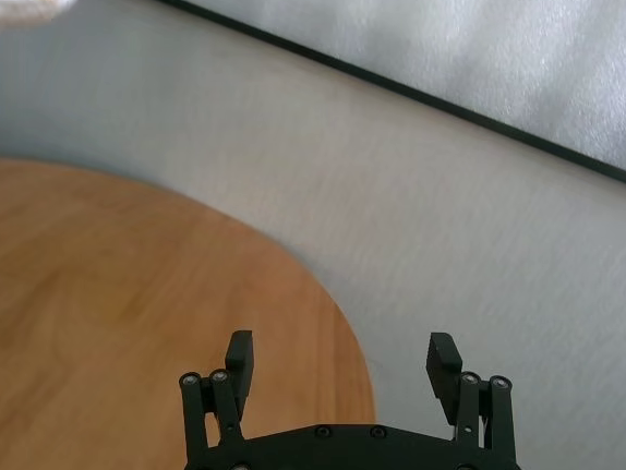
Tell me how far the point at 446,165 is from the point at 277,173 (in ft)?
0.711

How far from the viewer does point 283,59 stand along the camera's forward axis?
526mm

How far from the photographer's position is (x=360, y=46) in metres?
0.476

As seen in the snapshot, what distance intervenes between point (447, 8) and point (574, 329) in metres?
0.402

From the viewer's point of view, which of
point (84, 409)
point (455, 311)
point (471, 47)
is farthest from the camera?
point (455, 311)

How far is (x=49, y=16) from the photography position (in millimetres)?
206

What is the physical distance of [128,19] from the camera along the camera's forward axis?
0.570 metres

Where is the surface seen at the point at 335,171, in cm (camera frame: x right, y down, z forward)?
(2.9, -8.1, 55.2)

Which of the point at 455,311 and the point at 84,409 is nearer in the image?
the point at 84,409

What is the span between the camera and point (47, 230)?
0.442m

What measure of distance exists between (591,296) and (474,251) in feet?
0.464

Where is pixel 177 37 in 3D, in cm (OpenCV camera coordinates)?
(-17.8, -25.9, 55.8)

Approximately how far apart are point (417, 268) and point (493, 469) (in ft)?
1.525

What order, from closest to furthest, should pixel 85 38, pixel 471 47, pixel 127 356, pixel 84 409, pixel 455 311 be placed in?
1. pixel 84 409
2. pixel 127 356
3. pixel 471 47
4. pixel 455 311
5. pixel 85 38

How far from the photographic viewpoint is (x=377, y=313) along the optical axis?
0.596m

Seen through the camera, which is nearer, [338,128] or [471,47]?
[471,47]

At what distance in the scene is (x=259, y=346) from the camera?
15.55 inches

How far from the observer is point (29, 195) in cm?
48.7

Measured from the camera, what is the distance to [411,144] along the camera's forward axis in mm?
512

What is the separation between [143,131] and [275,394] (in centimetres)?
44.1

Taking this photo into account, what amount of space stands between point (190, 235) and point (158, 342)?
0.648ft

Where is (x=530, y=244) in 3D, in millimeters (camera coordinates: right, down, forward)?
(257, 12, 507)
